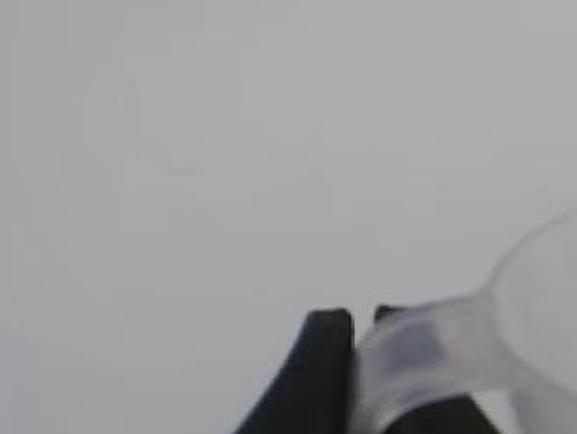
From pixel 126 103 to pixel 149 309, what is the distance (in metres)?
0.142

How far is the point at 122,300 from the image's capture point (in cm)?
52.5

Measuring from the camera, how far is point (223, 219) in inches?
21.37

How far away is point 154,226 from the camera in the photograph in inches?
21.39

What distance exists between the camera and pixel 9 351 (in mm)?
517

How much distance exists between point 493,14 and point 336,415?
0.540 metres

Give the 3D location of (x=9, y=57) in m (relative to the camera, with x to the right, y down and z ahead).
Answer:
(-0.181, -0.105, 0.610)

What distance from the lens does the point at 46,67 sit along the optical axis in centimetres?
60.4

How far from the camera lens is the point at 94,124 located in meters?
0.580

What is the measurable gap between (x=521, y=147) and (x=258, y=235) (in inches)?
6.56

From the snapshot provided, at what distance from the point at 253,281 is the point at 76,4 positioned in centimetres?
24.3

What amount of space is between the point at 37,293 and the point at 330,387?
457 mm

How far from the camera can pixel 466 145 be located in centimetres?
54.8

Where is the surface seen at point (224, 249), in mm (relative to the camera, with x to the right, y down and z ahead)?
(-36, 19, 534)

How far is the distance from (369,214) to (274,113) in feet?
0.307

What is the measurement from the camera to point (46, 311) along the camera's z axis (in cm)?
52.5

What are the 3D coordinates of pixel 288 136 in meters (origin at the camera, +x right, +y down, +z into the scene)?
(0.000, -0.050, 0.565)

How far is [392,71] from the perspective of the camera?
58.2 centimetres
